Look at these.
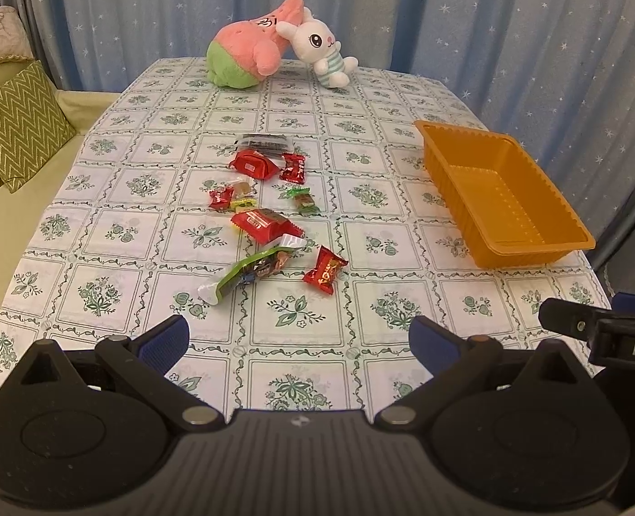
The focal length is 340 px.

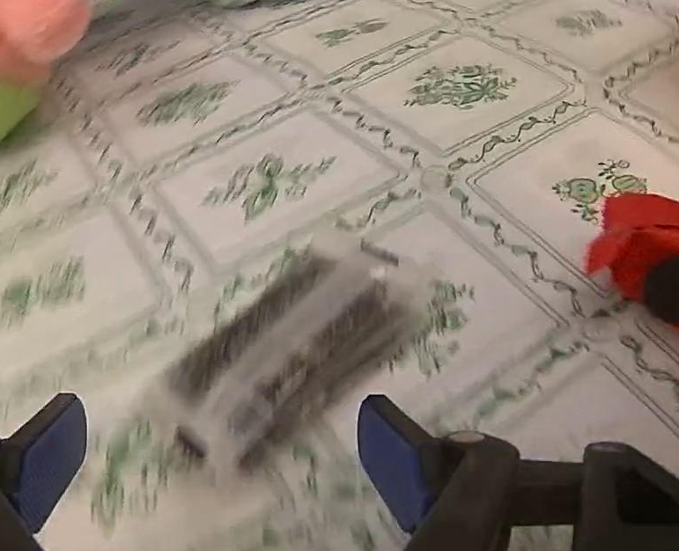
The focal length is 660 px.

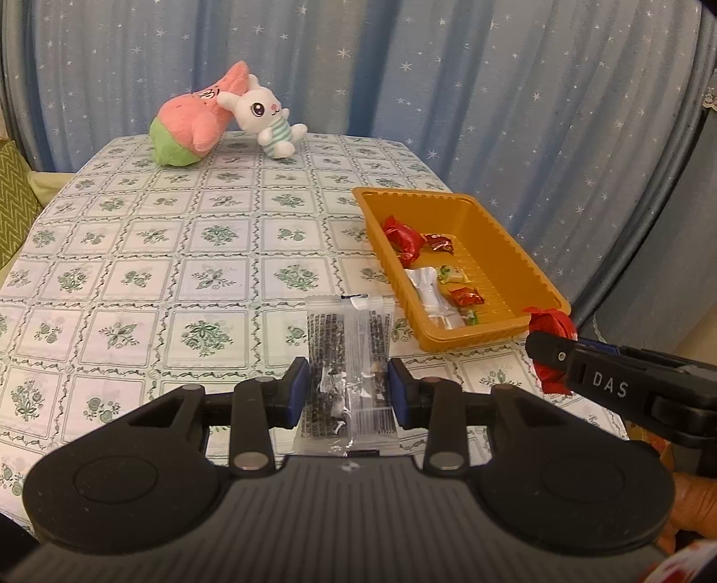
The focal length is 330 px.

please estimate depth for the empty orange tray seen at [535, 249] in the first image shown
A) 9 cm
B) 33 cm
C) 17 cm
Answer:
B)
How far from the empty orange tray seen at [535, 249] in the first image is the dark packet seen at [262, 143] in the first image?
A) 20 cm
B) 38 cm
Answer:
B)
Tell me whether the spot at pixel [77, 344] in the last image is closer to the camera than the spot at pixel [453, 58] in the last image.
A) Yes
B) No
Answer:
A)
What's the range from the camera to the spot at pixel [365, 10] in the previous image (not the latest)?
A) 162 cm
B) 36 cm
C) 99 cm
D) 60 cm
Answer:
B)
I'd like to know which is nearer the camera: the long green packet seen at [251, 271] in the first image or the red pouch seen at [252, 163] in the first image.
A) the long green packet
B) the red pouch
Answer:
A)
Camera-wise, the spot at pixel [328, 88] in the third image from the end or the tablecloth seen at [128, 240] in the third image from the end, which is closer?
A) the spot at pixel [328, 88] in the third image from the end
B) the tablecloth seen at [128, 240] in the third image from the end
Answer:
B)
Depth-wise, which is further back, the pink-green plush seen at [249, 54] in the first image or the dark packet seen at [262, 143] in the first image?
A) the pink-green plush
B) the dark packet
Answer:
A)
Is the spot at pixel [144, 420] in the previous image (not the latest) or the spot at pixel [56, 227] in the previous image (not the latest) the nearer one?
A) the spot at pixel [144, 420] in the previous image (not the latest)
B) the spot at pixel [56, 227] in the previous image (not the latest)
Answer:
A)
